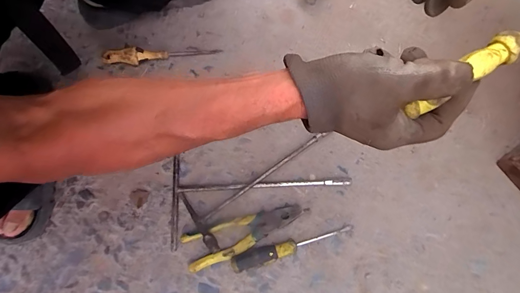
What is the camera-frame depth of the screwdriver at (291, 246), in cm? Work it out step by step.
Opposite edges: (231, 261), (352, 228)
Actual size parallel to the image plane ≈ 19.4 cm
Size in the image = √((352 - 231)² + (261 - 228)²) = 125 px
Focal length ≈ 310 px
Depth = focal length · actual size / size in the image = 310 · 19.4 / 125 = 48.1 cm
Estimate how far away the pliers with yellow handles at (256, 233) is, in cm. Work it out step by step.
Opposite edges: (182, 242), (300, 205)
Actual size parallel to the image plane ≈ 19.3 cm
Size in the image = √((300 - 182)² + (242 - 205)²) = 124 px
Depth = focal length · actual size / size in the image = 310 · 19.3 / 124 = 48.2 cm
